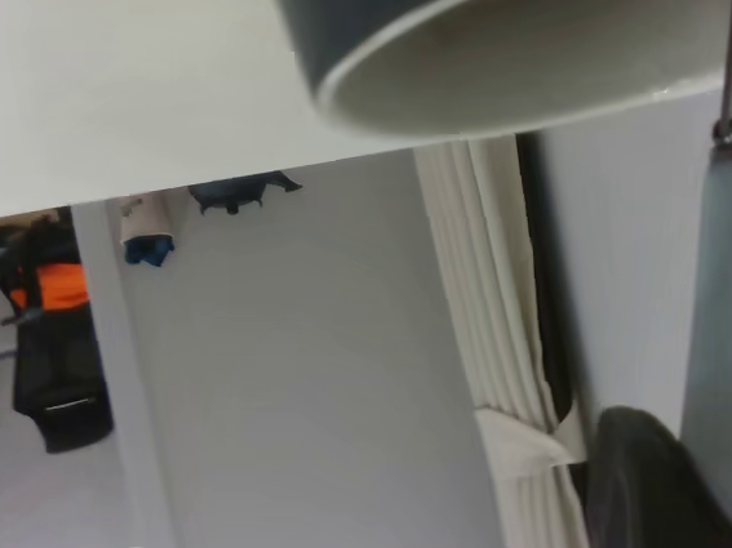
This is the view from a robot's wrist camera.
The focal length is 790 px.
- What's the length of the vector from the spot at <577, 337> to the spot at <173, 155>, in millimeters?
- about 753 millimeters
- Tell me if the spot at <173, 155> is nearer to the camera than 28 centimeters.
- no
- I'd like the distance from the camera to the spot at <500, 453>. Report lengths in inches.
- about 49.1 inches
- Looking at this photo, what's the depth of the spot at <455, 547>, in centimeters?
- about 147.0 centimeters
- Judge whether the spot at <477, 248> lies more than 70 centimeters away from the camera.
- yes
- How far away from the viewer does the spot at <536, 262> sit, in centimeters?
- about 116.1 centimeters
